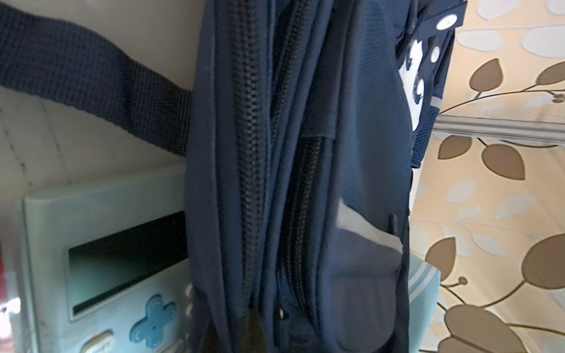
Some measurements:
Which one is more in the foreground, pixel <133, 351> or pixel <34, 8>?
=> pixel <34, 8>
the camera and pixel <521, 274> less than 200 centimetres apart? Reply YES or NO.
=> YES
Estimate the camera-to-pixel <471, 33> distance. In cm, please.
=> roughly 57.5 centimetres
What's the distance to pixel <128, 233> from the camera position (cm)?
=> roughly 10.0 centimetres
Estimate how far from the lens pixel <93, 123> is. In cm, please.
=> roughly 9.2 centimetres
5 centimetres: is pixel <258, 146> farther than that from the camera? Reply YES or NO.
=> YES
